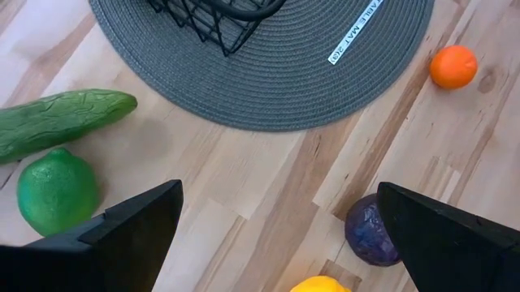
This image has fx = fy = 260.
For the small green fruit at (58,191) to get to the small white label, it must be dragged across the image to the right.
Looking at the image, the small white label is positioned relative to the small green fruit at (58,191) in this vertical direction: up.
